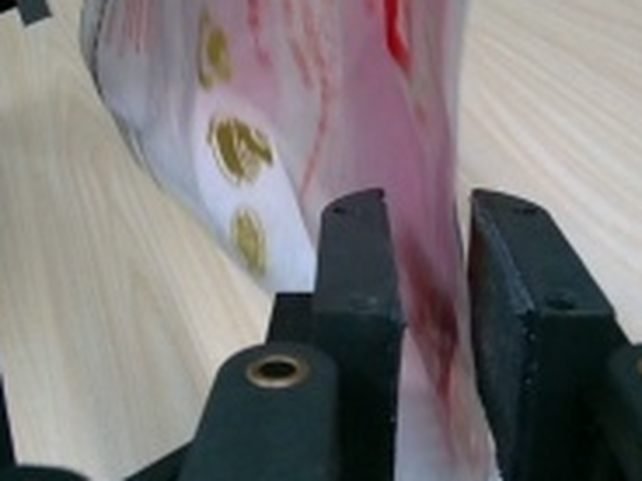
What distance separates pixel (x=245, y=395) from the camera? 6.9 centimetres.
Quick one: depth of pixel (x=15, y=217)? 40.6 centimetres.
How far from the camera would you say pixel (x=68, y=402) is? 32.2 centimetres.
